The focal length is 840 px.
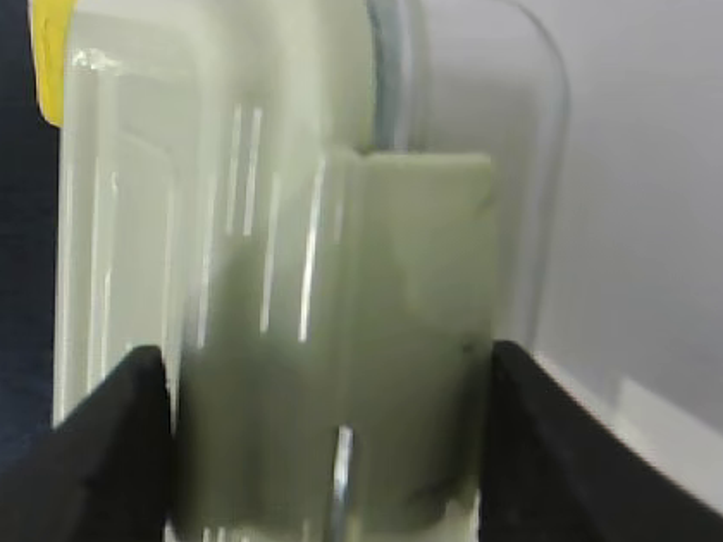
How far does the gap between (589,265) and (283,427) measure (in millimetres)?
63

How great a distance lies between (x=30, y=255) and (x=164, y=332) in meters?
0.207

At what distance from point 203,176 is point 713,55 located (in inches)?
2.79

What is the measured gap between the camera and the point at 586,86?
135 millimetres

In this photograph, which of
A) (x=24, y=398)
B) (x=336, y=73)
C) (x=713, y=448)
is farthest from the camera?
(x=24, y=398)

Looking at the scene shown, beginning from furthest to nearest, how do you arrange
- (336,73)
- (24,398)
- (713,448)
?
(24,398)
(713,448)
(336,73)

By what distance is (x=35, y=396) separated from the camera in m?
0.314

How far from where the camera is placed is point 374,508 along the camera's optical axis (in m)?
0.100

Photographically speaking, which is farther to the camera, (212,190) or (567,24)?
(567,24)

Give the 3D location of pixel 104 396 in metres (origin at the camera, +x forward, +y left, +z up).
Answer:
(0.099, 0.030, -0.015)

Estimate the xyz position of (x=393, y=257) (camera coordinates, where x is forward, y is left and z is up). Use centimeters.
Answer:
(9.2, -0.3, 0.2)

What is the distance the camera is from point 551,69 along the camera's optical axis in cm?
14.1

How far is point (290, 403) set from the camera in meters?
0.097

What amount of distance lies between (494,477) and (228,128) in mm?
53

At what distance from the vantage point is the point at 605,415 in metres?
0.137

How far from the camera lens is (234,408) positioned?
0.103 metres

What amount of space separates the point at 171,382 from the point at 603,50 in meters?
0.082

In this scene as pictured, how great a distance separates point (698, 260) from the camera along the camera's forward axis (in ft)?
0.398

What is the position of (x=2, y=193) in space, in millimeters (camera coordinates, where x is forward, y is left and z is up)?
(304, 131, 28)

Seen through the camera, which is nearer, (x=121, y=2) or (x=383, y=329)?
(x=383, y=329)

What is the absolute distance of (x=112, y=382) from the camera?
0.103 metres
